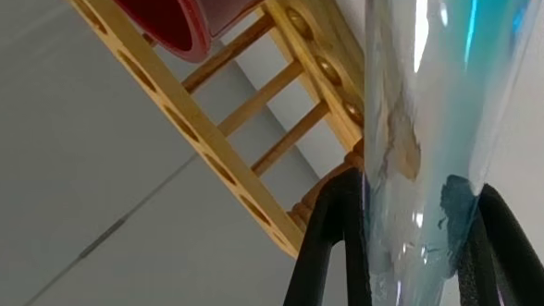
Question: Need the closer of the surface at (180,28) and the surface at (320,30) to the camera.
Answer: The surface at (180,28)

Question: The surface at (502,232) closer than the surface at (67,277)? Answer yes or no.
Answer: Yes

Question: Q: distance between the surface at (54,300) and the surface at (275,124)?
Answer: 9.4 inches

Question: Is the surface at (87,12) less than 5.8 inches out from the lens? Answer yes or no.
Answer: No

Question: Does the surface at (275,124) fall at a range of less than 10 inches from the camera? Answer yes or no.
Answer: No

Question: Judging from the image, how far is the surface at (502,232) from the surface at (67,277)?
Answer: 18.5 inches

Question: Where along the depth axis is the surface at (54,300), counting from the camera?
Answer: 20.3 inches

